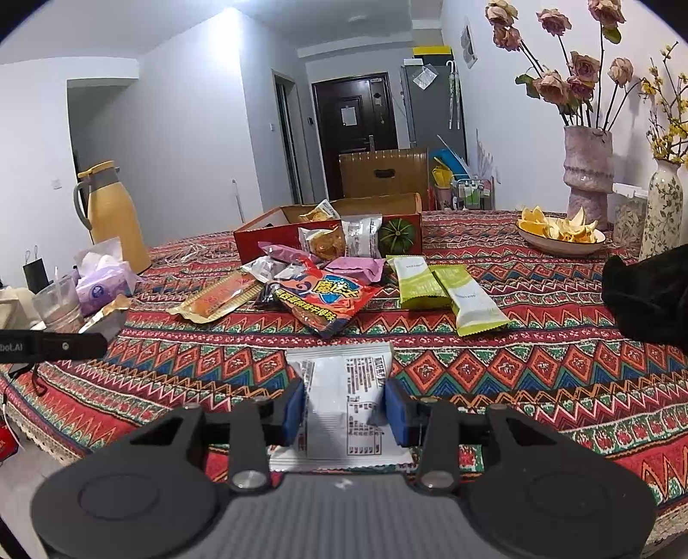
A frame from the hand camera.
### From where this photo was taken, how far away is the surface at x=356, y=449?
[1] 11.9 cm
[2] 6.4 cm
[1] 11.9 cm

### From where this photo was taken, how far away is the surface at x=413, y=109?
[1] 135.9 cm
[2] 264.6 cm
[2] 264.6 cm

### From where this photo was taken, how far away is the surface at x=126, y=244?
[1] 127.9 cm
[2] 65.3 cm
[2] 65.3 cm

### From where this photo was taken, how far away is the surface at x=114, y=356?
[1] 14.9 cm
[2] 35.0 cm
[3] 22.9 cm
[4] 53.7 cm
[2] 35.0 cm

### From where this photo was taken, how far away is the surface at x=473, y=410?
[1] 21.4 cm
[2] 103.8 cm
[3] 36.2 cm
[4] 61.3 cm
[1] 21.4 cm

